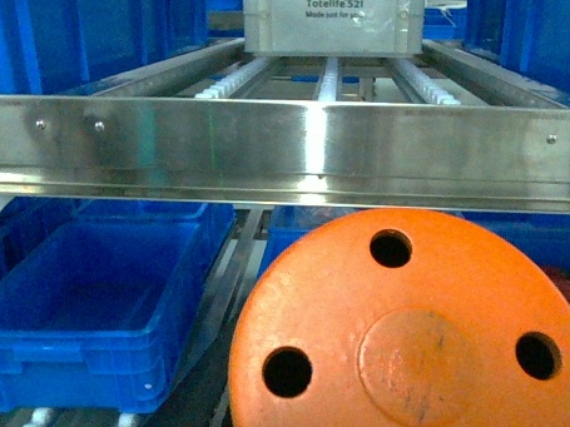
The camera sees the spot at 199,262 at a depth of 115.7 centimeters.
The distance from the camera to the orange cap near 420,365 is 6.6 centimeters.
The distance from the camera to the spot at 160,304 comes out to 85.1 centimeters.
